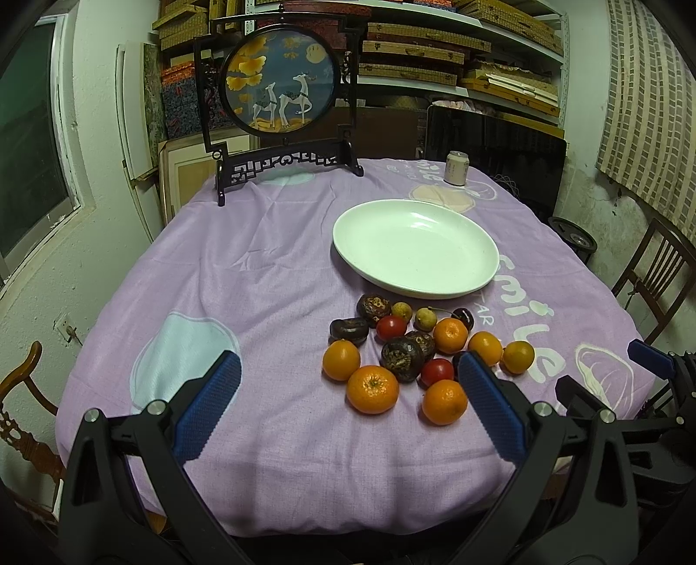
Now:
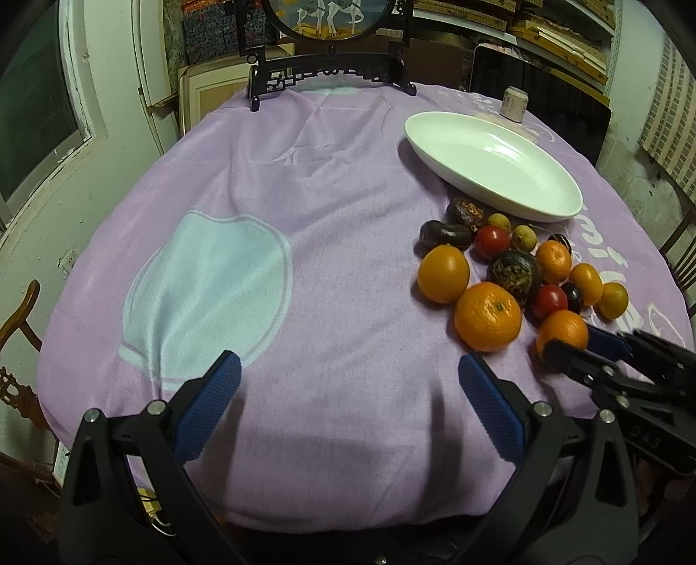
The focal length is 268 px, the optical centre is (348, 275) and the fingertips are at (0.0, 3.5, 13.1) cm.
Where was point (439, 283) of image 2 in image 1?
[336, 368]
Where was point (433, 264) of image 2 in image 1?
[331, 355]
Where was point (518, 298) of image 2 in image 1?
[400, 374]
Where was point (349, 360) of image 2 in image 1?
[276, 419]
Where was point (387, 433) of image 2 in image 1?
[295, 464]
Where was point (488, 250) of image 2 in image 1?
[385, 336]
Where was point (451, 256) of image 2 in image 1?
[344, 348]
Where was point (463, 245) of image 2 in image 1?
[358, 337]
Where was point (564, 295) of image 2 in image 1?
[451, 365]
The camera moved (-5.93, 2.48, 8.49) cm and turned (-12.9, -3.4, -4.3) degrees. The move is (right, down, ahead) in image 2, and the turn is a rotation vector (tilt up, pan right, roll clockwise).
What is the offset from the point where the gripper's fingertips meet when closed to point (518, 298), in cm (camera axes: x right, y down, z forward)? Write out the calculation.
Same point in image 1: (400, 374)
Lens distortion: too large to triangulate
Depth ≈ 15.9 cm
Right of the camera ≈ 11.9 cm
Down from the camera ≈ 1.6 cm
Offset = (right, down, depth) - fingertips = (11.9, 1.6, 15.9) - (0.0, 3.5, 13.1) = (11.9, -1.9, 2.8) cm
Between the fingers? no
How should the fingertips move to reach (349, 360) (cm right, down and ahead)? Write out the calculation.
Same point in image 1: (276, 419)
Lens distortion: too large to triangulate
Depth ≈ 14.7 cm
Right of the camera = (x - centre x) · depth / focal length = (349 - 348) · 14.7 / 268 = 0.1 cm
Down from the camera = (y - centre y) · depth / focal length = (360 - 275) · 14.7 / 268 = 4.7 cm
Offset = (right, down, depth) - fingertips = (0.1, 4.7, 14.7) - (0.0, 3.5, 13.1) = (0.1, 1.2, 1.6) cm
Between the fingers? maybe
